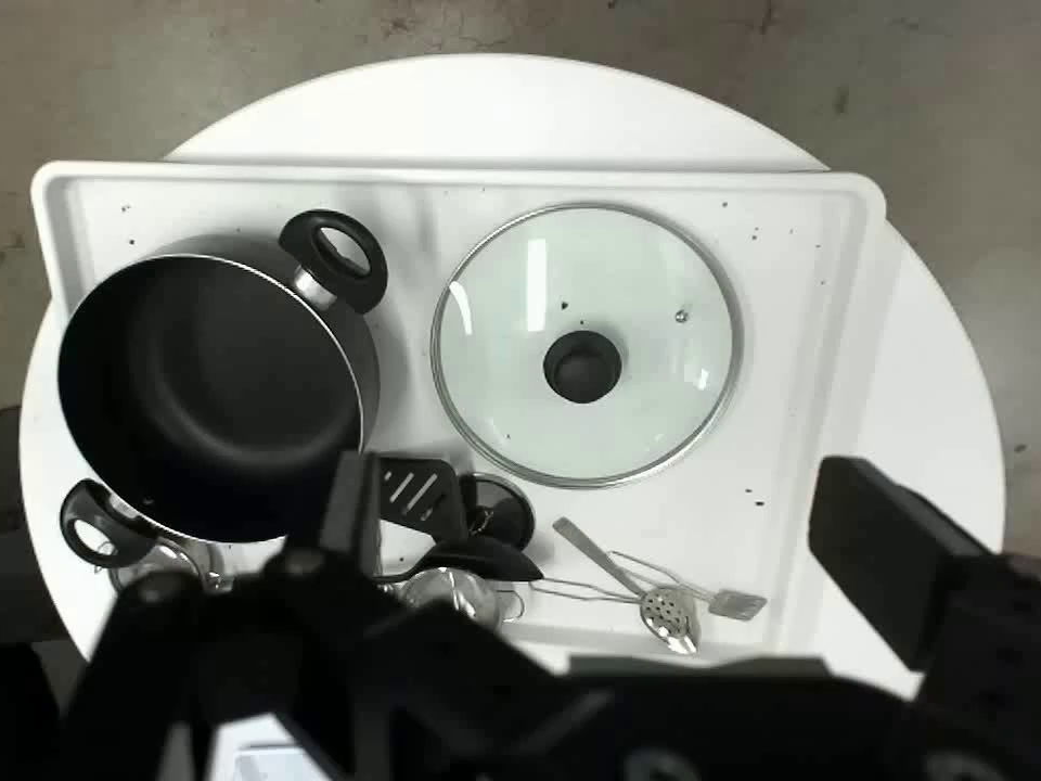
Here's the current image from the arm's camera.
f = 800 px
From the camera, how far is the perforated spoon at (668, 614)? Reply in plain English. The perforated spoon at (668, 614) has a depth from the camera of 74.2 cm.
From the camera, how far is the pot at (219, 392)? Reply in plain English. The pot at (219, 392) has a depth from the camera of 72.5 cm.
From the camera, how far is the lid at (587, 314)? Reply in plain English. The lid at (587, 314) has a depth from the camera of 64.4 cm.
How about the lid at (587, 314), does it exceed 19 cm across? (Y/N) Y
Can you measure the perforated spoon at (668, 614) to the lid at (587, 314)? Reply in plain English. A straight line from the perforated spoon at (668, 614) to the lid at (587, 314) would be 30.3 cm long.
